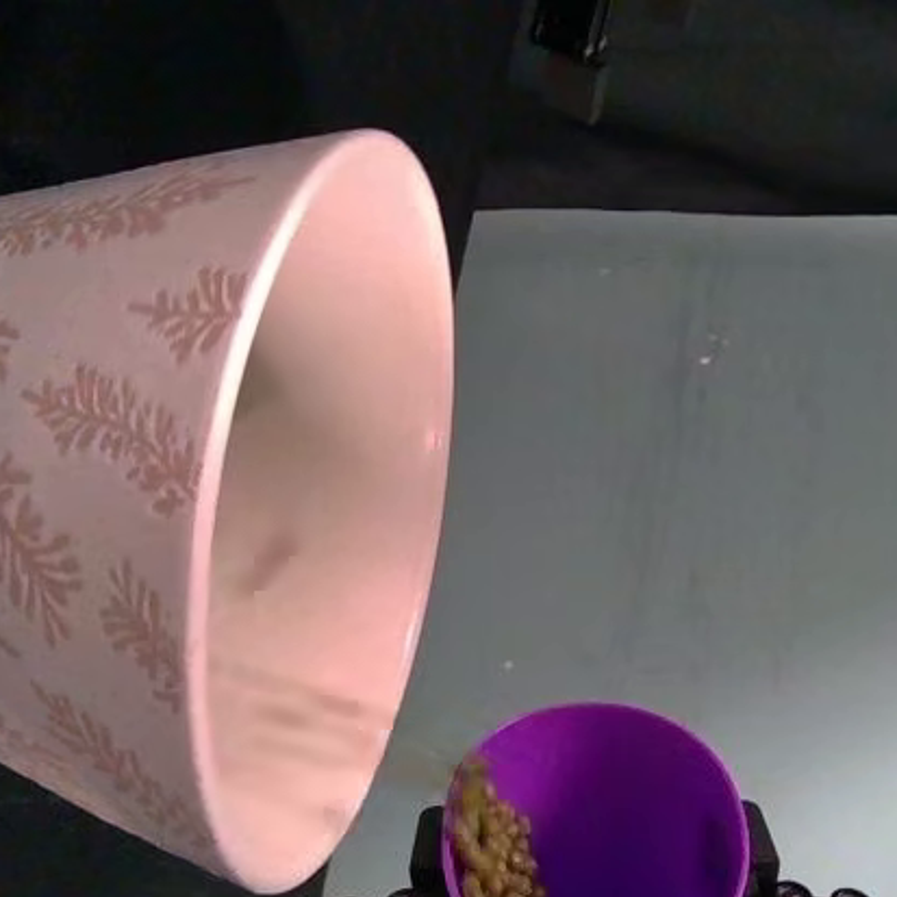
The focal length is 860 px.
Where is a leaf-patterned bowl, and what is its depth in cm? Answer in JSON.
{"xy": [144, 418], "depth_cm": 9.7}
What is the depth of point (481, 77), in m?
0.519
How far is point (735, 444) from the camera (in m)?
0.803
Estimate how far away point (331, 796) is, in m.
0.173
